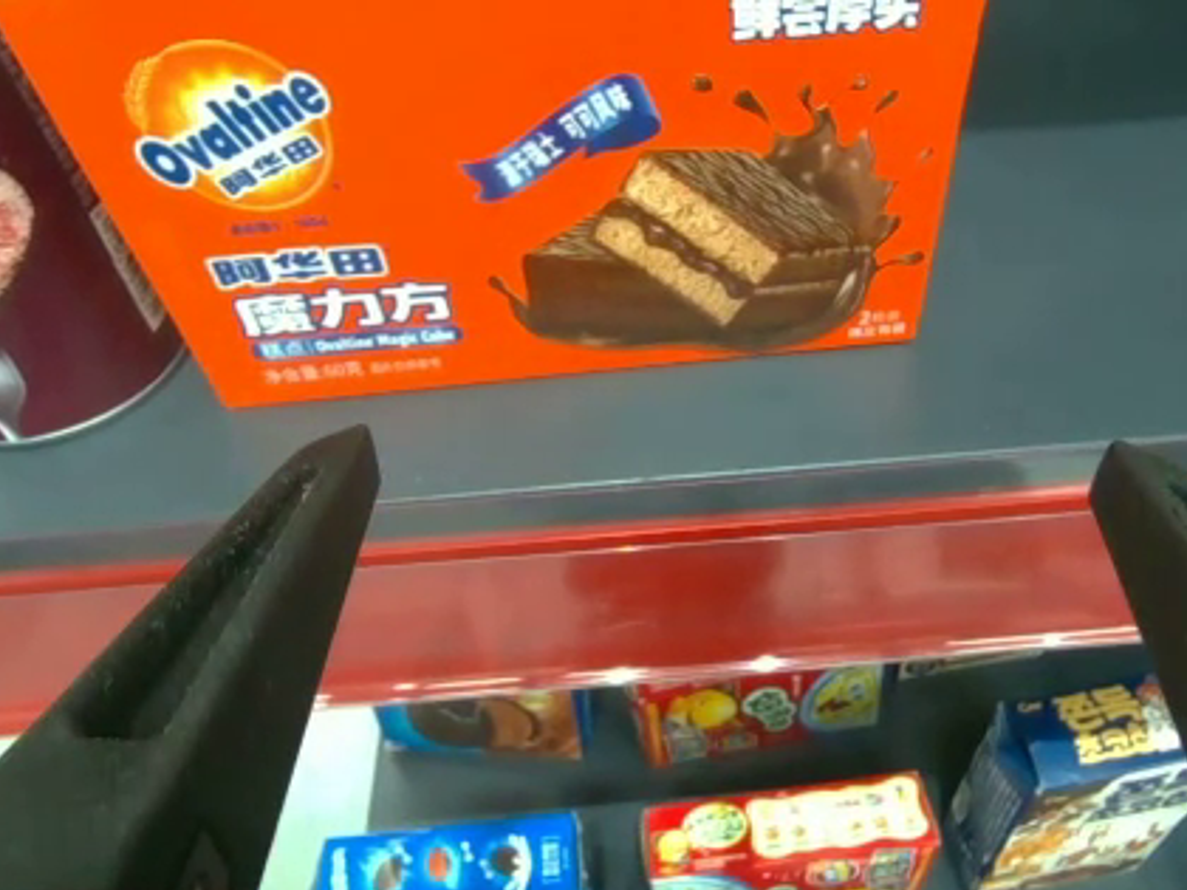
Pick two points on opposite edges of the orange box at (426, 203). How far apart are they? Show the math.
Actual size ≈ 16.8 cm
Endpoints: (105, 203), (942, 203)
Size in the image = 942 − 105 = 837 px
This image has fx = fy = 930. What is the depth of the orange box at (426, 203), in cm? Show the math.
Distance = focal length × actual size / size in the image = 930 × 16.8 / 837 = 18.7 cm
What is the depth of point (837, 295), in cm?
21.0
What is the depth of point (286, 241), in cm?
18.8
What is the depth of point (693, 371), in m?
0.221
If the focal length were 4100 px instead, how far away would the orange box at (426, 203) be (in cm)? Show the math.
Distance = focal length × actual size / size in the image = 4100 × 16.8 / 837 = 82.3 cm
